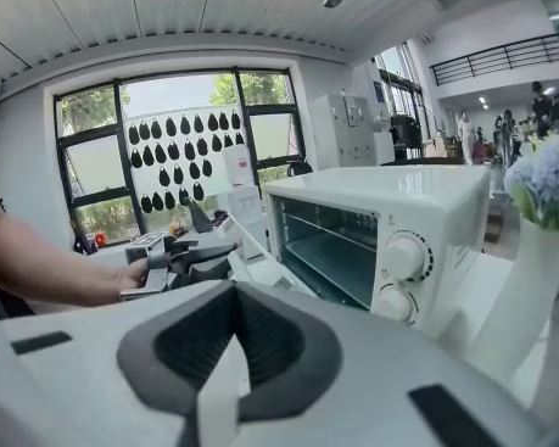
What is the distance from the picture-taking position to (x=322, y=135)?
245.7 centimetres

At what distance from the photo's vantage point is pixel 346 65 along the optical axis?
9.051 feet

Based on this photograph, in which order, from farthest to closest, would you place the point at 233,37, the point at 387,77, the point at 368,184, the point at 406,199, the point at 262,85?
the point at 387,77 > the point at 262,85 > the point at 233,37 > the point at 368,184 > the point at 406,199

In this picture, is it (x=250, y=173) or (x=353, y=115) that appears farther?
(x=353, y=115)

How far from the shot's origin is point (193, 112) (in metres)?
2.049

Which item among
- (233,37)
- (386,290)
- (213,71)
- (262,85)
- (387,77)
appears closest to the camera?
(386,290)

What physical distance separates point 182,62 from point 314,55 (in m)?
2.118

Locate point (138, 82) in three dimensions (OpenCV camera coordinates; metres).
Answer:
(-1.825, -1.872, 1.534)

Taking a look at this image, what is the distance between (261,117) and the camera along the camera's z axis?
98.59 inches

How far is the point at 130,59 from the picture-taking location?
118.4cm

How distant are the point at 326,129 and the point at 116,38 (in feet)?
9.744

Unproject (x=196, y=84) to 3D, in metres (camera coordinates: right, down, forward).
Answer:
(-1.105, -1.962, 1.962)

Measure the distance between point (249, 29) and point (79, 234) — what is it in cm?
362.2

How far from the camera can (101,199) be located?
1.695 meters

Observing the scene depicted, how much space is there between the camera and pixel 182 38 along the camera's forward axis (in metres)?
1.343

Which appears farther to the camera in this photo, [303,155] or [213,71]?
[303,155]

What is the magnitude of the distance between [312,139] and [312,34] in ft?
5.522

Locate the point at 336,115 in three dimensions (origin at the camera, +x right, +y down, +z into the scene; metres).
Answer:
(0.829, -1.417, 2.233)

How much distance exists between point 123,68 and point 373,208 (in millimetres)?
2830

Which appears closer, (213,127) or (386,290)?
(386,290)

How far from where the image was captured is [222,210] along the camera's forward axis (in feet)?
8.491

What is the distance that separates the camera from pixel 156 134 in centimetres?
188.4

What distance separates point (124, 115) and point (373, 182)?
2.808 meters
